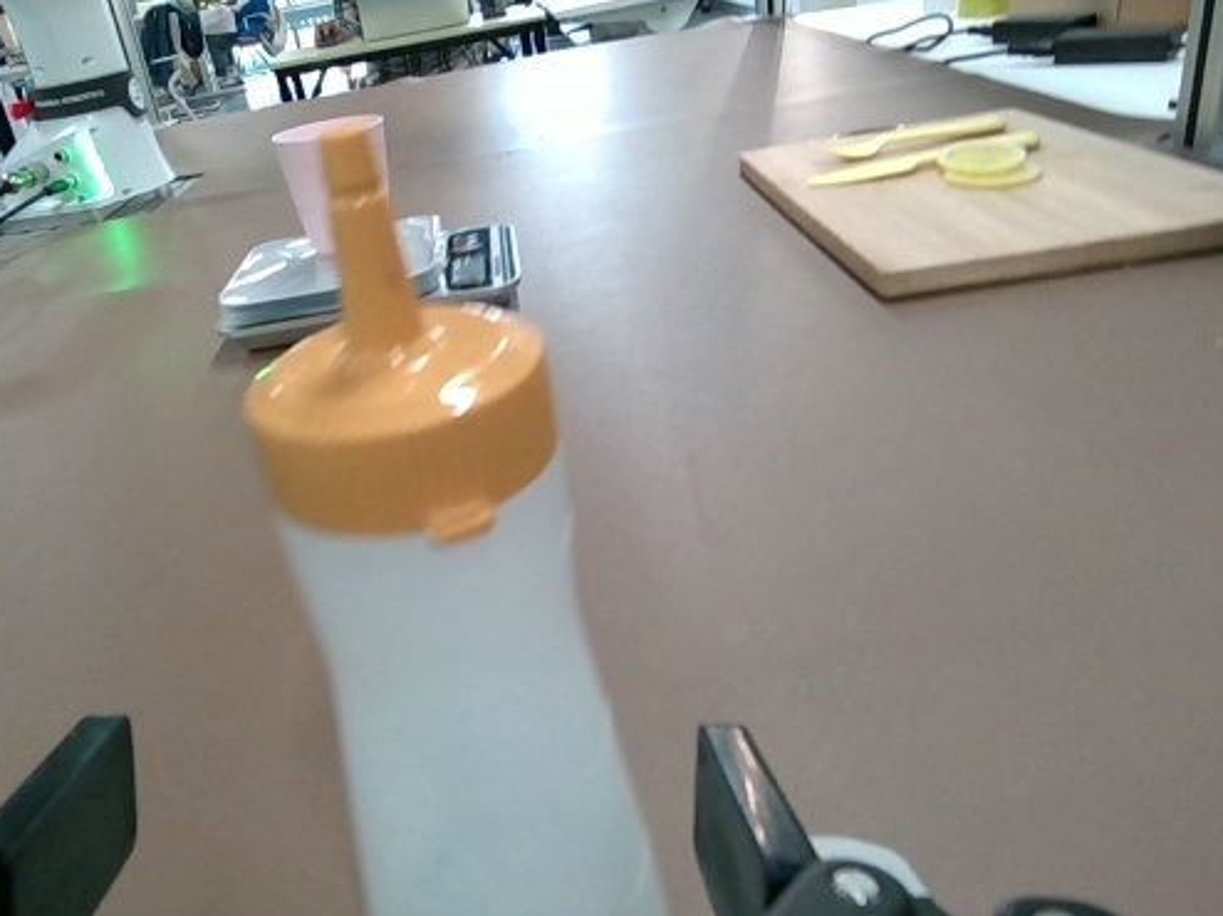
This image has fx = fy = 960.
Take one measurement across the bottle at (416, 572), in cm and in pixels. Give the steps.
Real size ~ 4.7 cm
Endpoints: (305, 597), (569, 539)
Size in the image = sqrt((569 - 305)**2 + (597 - 539)**2) = 270 px
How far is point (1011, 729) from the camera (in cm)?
26.4
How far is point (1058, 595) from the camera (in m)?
0.307
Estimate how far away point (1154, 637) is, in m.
0.285
